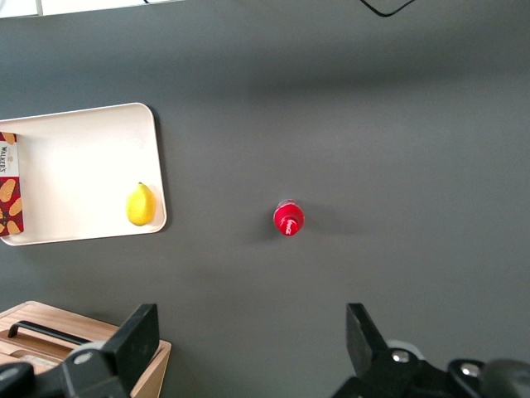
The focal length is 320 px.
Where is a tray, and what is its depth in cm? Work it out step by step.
Position in the image: (84, 159)
Endpoints: (72, 111), (84, 238)
Size in pixels = √((84 − 72)² + (238 − 111)²) = 128 px
True size ≈ 27.0 cm
Depth = focal length × true size / size in pixels = 320 × 27.0 / 128 = 67.5 cm
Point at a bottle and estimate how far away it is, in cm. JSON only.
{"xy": [287, 217], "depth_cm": 49.4}
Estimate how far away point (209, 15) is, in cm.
62.7
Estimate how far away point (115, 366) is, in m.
0.106
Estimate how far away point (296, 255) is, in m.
0.653
